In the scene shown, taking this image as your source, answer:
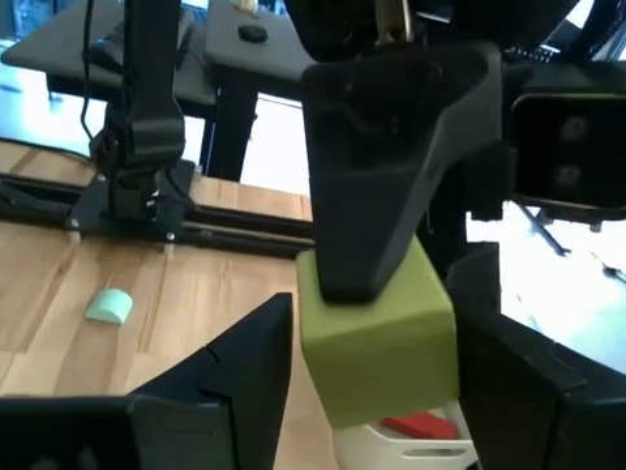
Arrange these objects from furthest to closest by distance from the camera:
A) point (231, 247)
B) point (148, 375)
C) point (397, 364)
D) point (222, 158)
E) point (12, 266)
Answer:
1. point (222, 158)
2. point (231, 247)
3. point (12, 266)
4. point (148, 375)
5. point (397, 364)

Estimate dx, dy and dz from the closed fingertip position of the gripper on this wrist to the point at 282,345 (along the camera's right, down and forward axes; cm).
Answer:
(-2.2, 0.5, -1.7)

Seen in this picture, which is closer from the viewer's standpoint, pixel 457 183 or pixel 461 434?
pixel 457 183

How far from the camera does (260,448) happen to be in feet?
0.25

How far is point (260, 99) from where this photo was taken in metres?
0.88

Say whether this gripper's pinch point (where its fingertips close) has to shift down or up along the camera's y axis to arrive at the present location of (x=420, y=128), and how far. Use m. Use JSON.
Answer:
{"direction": "up", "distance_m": 0.049}

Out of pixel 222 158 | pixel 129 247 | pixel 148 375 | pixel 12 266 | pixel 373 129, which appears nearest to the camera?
pixel 373 129

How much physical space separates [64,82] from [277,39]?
1.519ft

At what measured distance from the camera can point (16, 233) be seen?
0.50 metres

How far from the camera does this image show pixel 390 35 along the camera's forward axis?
0.15 meters

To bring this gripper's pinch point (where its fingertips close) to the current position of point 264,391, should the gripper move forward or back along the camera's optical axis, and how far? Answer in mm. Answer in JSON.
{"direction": "back", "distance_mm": 31}

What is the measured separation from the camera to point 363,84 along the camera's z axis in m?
0.14

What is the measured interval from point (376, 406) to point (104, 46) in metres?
0.92

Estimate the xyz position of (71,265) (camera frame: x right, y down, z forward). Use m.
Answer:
(-0.272, 0.034, 0.484)

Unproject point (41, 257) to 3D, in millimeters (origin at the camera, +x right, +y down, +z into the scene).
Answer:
(-305, 26, 483)

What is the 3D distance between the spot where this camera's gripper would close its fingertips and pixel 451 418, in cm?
37.0

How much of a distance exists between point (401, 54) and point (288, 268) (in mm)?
463

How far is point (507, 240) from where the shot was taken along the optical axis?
9.341ft

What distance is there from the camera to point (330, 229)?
0.329 ft

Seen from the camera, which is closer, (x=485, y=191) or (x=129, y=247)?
(x=485, y=191)

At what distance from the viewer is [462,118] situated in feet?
0.40

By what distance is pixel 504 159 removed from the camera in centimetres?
15.0

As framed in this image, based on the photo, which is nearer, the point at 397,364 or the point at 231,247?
the point at 397,364

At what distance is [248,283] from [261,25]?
2.567ft

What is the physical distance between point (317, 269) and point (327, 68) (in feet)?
0.27

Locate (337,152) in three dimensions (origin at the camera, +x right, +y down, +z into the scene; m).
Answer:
(0.007, -0.024, 0.123)

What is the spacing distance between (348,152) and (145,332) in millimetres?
385
